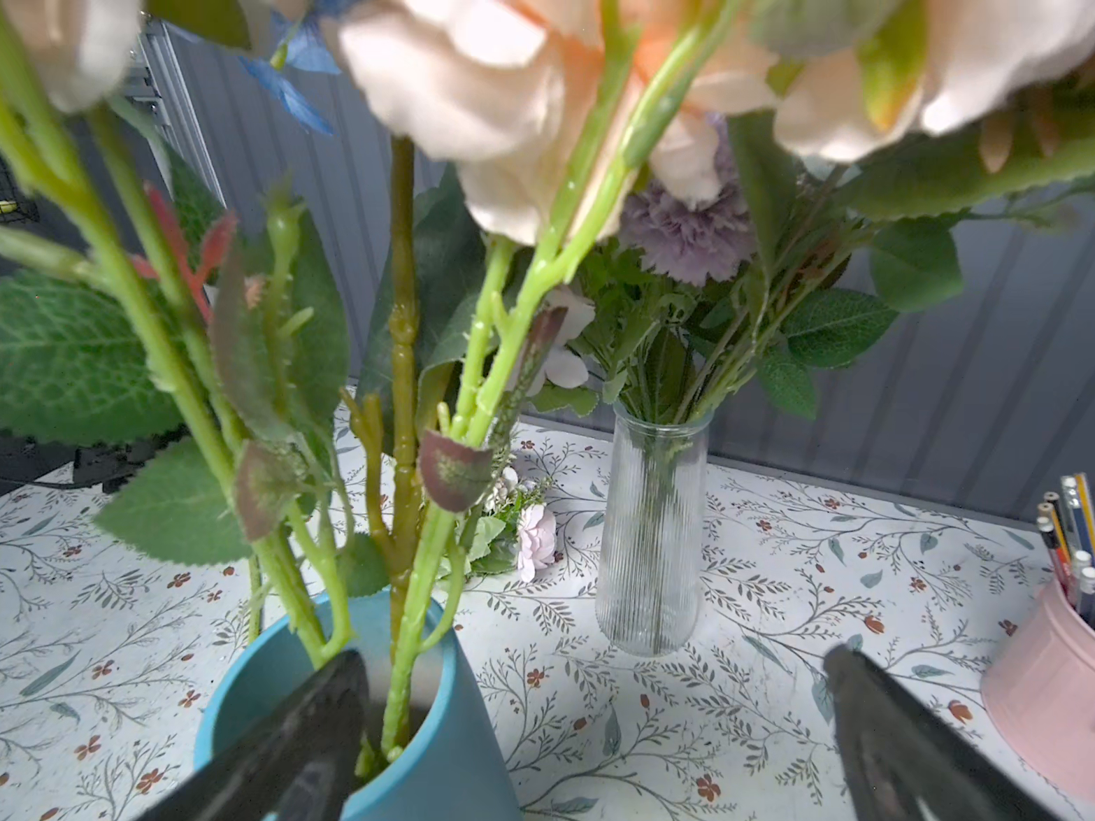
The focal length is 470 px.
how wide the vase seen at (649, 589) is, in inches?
approximately 2.9in

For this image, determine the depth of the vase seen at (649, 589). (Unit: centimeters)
approximately 34.9cm

